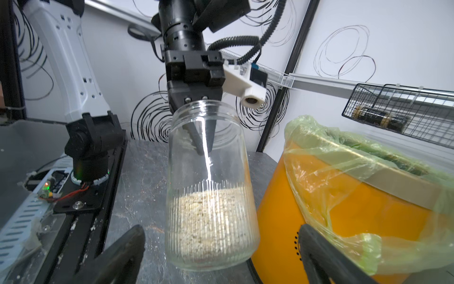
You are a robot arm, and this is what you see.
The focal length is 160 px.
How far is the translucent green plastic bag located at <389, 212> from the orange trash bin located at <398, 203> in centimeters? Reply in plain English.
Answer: Roughly 1.2cm in a straight line.
